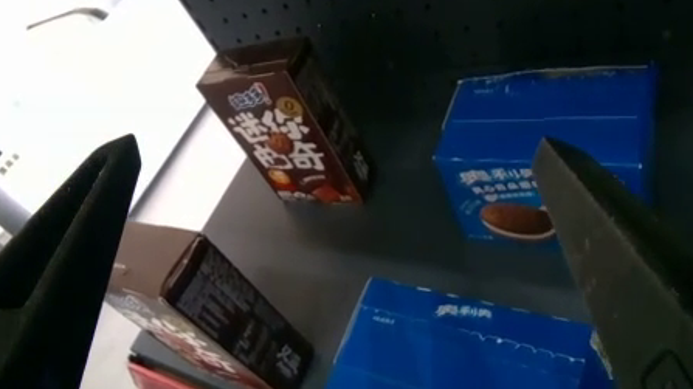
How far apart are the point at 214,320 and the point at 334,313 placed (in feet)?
0.410

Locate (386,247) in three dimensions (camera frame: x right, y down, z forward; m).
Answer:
(0.031, 0.041, 0.404)

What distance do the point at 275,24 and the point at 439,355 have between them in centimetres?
33.8

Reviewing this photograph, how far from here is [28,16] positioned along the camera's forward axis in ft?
6.538

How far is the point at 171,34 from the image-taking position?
6.217 feet

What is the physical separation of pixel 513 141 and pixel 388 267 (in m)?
0.140

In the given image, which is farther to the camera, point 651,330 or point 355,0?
point 355,0

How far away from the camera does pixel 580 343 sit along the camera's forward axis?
218 mm

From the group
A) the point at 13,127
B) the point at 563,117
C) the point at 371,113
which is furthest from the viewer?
the point at 13,127

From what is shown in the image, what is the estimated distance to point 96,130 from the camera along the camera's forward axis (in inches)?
66.36

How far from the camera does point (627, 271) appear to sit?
9.1 cm

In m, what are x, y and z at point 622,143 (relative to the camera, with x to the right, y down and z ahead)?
(0.141, -0.026, 0.272)

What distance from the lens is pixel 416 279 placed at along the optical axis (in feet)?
1.234

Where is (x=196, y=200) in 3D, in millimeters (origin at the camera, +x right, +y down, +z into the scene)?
(-525, 22, 1724)

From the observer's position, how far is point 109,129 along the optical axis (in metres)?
1.714

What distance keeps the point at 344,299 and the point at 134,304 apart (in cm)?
16.3

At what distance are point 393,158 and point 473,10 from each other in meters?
0.140

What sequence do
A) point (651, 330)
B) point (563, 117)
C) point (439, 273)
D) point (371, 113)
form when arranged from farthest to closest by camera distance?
point (371, 113)
point (439, 273)
point (563, 117)
point (651, 330)

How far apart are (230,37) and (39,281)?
45.8 cm

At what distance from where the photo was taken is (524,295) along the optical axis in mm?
338

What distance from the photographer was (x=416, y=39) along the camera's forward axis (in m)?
0.417

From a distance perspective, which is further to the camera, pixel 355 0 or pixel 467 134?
pixel 355 0

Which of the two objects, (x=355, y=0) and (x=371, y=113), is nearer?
(x=355, y=0)
